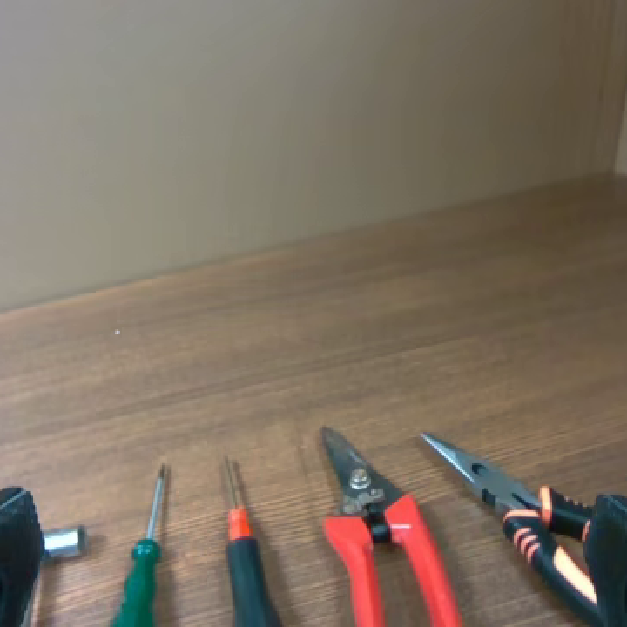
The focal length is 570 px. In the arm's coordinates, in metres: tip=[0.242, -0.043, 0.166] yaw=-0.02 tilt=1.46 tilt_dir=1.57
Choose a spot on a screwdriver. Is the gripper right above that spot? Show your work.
Screwdriver: pixel (258, 601)
Going straight down, the gripper lands: below the image
Error right in the image ≈ -0.048 m
Error up in the image ≈ 0.089 m
Image right, in the arm's axes = (cos(yaw), sin(yaw)) = (cos(-0.02), sin(-0.02)) = (1.000, -0.020)
Image up, in the arm's axes = (-sin(yaw), cos(yaw)) = (0.020, 1.000)
Move = error right * image right + error up * image up = -0.048 * (1.000, -0.020) + 0.089 * (0.020, 1.000) = (-0.046, 0.090) m
Target = tip + move = (0.242, -0.043) + (-0.046, 0.090) = (0.196, 0.047) m
Distance to move = sqrt((-0.046)^2 + 0.090^2) = 0.101 m
Lined up (within 0.02 m)? 0.101 >= 0.02, so no
